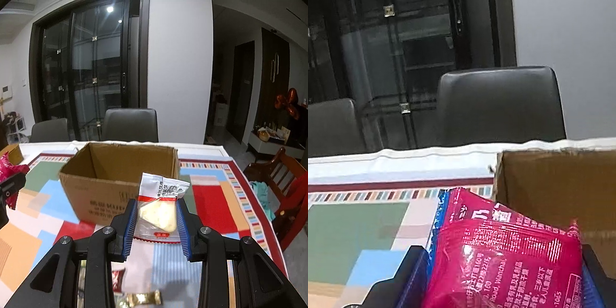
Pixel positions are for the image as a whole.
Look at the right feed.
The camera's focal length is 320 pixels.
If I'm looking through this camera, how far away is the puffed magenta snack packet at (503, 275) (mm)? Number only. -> 88
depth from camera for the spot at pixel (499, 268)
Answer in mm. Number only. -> 89
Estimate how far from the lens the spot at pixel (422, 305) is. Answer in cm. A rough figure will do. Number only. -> 9
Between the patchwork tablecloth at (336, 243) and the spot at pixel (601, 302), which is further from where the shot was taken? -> patchwork tablecloth at (336, 243)
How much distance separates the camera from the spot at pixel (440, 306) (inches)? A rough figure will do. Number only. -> 3
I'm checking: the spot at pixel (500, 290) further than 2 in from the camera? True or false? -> true
